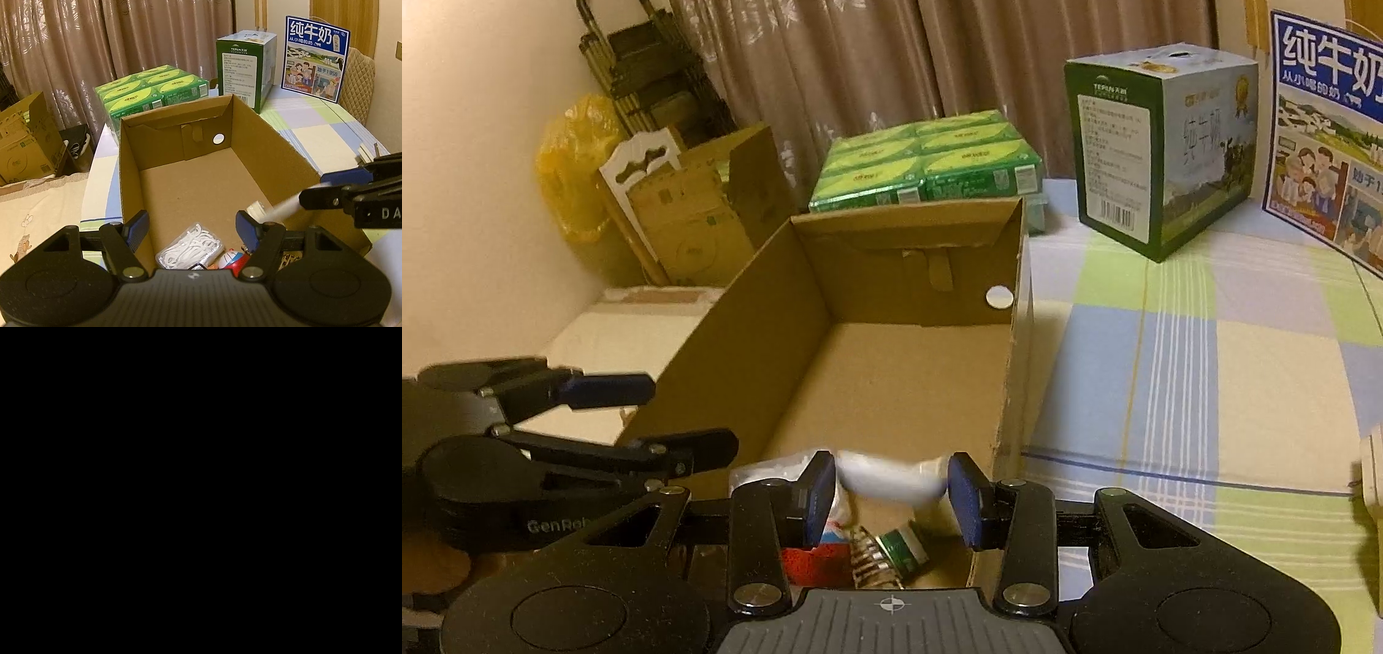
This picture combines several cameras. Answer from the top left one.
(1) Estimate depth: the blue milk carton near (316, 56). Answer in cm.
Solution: 53.6
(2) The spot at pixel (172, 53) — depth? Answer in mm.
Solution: 1274
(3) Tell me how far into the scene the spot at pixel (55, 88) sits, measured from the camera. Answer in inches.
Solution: 46.9
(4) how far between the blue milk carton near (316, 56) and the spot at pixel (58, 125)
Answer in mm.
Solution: 1816
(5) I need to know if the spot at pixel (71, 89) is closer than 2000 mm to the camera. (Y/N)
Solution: Y
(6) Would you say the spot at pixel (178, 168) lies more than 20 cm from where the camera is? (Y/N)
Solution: Y
